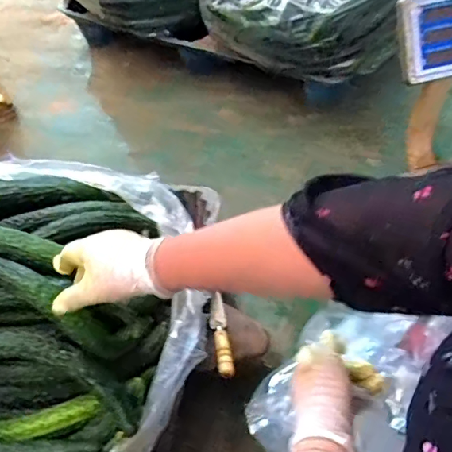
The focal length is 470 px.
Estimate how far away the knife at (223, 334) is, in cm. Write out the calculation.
Edges: (213, 293), (227, 377)
Physical size parallel to the image plane ≈ 15.1 cm
Apparent size = sqrt((227 - 213)^2 + (377 - 293)^2) = 85 px
Depth = focal length * physical size / apparent size = 470 * 15.1 / 85 = 83.5 cm
